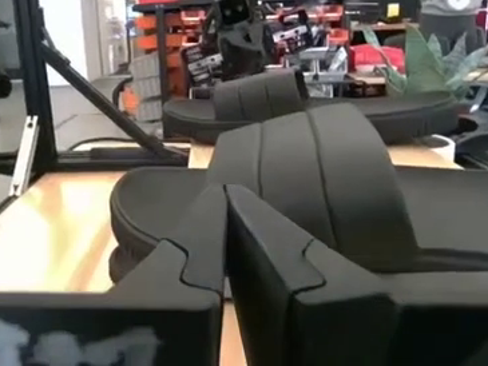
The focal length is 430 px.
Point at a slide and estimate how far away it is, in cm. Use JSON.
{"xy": [250, 99], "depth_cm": 36.2}
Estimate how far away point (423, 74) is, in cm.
54.7
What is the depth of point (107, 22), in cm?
459.0
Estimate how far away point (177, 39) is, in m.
2.449
